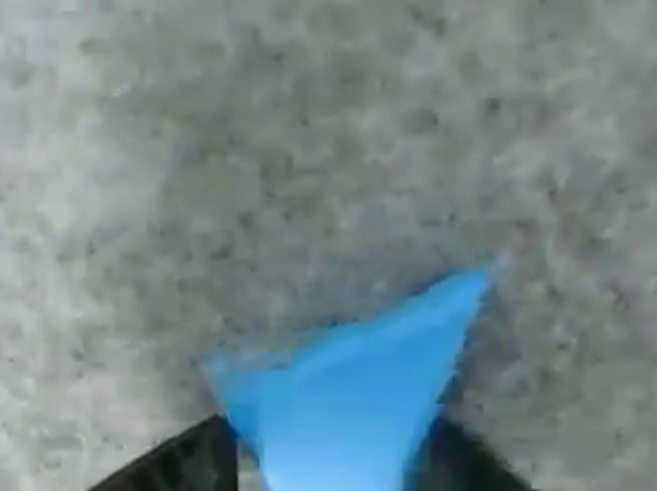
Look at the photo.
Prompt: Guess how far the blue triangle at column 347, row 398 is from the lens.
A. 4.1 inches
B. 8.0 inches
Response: A

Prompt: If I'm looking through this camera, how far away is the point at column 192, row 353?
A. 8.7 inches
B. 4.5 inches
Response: B

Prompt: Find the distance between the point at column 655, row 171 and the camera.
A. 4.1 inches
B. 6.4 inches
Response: A

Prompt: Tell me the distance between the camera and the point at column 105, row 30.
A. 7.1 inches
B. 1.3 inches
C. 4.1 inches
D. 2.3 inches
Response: C

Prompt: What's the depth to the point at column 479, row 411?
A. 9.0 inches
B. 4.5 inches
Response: B

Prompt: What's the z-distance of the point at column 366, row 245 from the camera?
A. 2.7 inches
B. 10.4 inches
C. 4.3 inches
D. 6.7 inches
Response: C

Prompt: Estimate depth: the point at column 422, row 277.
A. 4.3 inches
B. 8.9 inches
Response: A

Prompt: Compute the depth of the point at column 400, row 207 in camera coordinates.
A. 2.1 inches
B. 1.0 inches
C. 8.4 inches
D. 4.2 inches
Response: D

